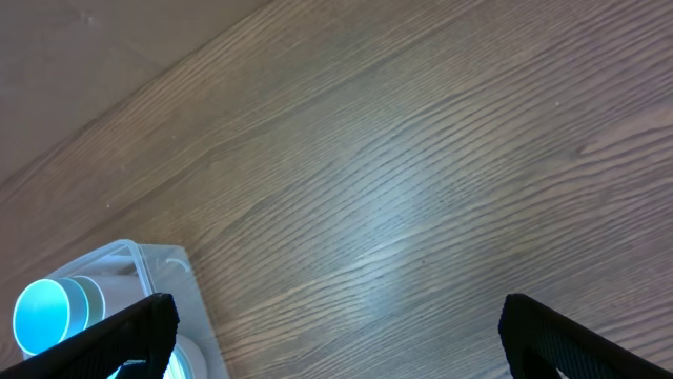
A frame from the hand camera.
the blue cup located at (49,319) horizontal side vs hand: left
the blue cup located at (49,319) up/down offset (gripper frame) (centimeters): 20.7 down
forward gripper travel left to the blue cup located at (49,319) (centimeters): 19.7
